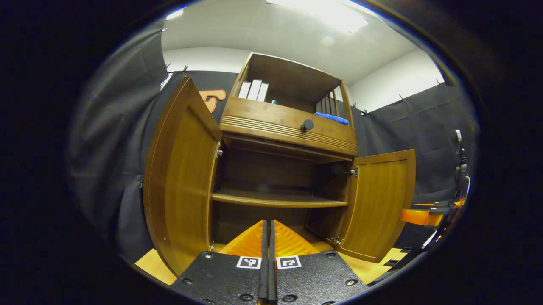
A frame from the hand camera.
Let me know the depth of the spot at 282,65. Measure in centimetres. 62.1 centimetres.
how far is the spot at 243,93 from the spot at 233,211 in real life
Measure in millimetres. 694 millimetres.
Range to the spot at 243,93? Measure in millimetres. 533 millimetres.
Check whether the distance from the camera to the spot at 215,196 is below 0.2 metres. Nope.
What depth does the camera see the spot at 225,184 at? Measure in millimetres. 701 millimetres.
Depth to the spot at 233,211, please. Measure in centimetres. 69.3 centimetres.
